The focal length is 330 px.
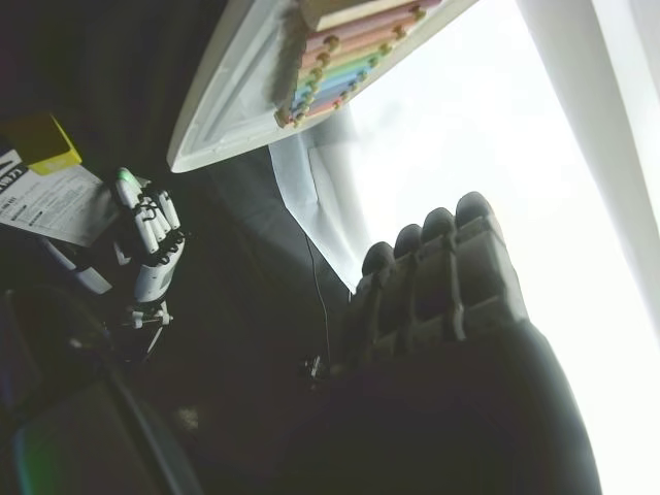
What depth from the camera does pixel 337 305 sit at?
0.737 meters
